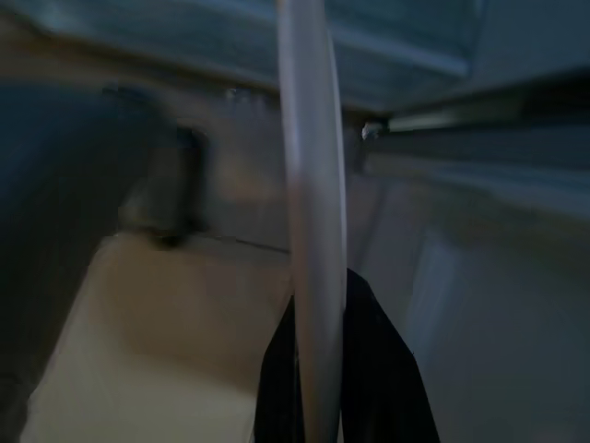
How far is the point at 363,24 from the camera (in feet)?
1.044

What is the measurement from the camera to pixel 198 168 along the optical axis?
663mm

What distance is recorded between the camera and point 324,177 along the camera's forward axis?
0.063 meters

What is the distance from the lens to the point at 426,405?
6.2 centimetres

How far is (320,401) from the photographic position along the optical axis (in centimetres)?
6.6

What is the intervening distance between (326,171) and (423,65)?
1.011 feet

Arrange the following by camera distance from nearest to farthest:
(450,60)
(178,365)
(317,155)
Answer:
(317,155), (450,60), (178,365)

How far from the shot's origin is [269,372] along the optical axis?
6.7cm

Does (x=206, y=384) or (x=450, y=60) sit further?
(x=206, y=384)

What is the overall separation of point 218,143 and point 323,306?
0.624 m

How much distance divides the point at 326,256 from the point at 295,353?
0.064ft

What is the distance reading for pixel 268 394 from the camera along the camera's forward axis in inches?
2.54

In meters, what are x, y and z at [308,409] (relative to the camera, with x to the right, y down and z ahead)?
(0.002, 0.034, 0.065)

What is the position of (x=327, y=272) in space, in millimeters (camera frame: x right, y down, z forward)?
(6, 10, 65)

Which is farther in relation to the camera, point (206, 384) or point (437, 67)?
point (206, 384)

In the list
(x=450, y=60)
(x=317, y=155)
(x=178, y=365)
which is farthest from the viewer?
(x=178, y=365)

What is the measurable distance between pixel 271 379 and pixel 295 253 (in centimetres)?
2.3

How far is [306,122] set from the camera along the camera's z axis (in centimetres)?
6.2

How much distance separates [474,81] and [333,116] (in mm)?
299

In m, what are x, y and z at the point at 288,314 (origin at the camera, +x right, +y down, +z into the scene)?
(-0.001, 0.019, 0.073)

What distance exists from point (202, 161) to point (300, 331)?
0.630m

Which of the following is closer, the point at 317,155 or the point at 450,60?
the point at 317,155

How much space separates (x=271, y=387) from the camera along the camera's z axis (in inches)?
2.57
